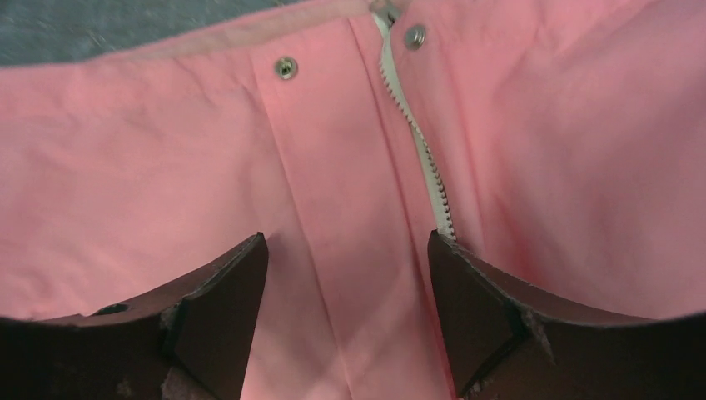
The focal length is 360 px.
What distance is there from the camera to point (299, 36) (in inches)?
6.91

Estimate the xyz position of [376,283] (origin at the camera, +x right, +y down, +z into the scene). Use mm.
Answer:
(11, 34, 150)

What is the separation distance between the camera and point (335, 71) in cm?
17.0

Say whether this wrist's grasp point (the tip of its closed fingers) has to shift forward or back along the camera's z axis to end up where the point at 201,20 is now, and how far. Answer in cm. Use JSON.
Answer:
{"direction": "forward", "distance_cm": 4.2}

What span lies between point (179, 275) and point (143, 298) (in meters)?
0.08

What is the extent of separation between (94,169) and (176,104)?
0.153ft

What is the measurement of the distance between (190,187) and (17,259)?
7.9 cm

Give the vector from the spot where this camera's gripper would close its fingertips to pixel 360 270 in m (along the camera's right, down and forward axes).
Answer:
(0.006, 0.012, 0.001)

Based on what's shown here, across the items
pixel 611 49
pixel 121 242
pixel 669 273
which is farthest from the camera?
pixel 121 242

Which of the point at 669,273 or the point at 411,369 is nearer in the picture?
the point at 669,273

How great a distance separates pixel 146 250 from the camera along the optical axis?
0.516ft

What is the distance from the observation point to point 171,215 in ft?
0.52

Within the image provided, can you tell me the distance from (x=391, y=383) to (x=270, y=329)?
0.05 m

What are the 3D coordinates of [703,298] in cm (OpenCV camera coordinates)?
(9.8, 2.7, 10.0)

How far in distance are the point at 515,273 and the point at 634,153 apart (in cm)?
5.8

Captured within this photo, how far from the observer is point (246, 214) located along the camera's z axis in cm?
15.9

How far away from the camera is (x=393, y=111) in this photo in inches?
6.42

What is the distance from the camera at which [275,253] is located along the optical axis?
0.15 metres

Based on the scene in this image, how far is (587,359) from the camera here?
0.166 ft

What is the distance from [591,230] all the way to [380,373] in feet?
0.31

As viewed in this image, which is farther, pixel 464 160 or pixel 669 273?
pixel 464 160

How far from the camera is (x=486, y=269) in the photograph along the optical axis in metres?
0.10

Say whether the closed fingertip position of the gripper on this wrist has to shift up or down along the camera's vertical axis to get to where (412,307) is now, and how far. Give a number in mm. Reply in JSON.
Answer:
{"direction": "down", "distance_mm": 26}

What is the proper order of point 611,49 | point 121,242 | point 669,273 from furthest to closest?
1. point 121,242
2. point 611,49
3. point 669,273

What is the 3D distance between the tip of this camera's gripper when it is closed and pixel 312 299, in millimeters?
28

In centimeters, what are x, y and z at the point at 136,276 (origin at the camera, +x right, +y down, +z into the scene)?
(-9.4, 3.3, 15.6)
